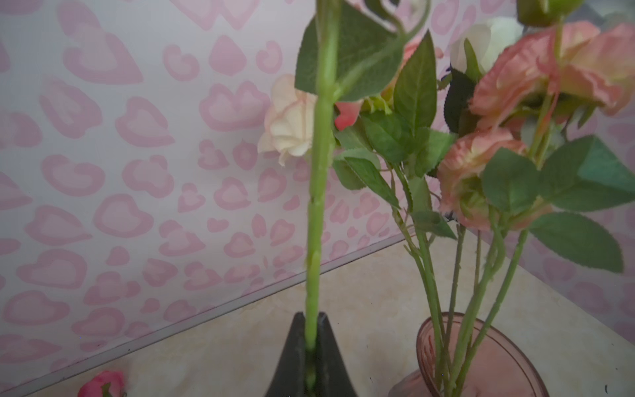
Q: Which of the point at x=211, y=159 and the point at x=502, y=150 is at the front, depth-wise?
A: Of the point at x=211, y=159 and the point at x=502, y=150, nearest the camera position is the point at x=502, y=150.
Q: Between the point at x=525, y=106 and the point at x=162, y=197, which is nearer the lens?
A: In this photo, of the point at x=162, y=197 and the point at x=525, y=106, the one closer to the camera is the point at x=525, y=106.
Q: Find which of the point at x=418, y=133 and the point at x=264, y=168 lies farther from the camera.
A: Of the two, the point at x=418, y=133 and the point at x=264, y=168, the farther is the point at x=264, y=168.
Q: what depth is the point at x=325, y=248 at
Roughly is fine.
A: By my estimate, the point at x=325, y=248 is 56 centimetres from the camera.
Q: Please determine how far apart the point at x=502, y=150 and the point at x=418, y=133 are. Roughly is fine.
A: A straight line from the point at x=502, y=150 to the point at x=418, y=133 would be 5 centimetres long.
